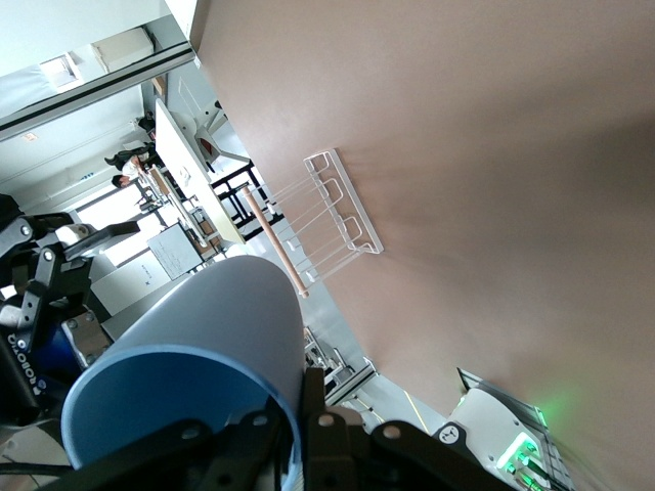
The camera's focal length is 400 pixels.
Query: depth of pixel column 322, row 460
Result: 9.3 centimetres
Query: Quick one: depth of pixel column 142, row 435?
Result: 15.8 centimetres
Query: distance from camera to pixel column 383, row 425?
Result: 11.3 centimetres
Query: Figure out the depth difference between pixel column 510, row 115 and the closer pixel column 12, row 246
Result: 5.9 centimetres
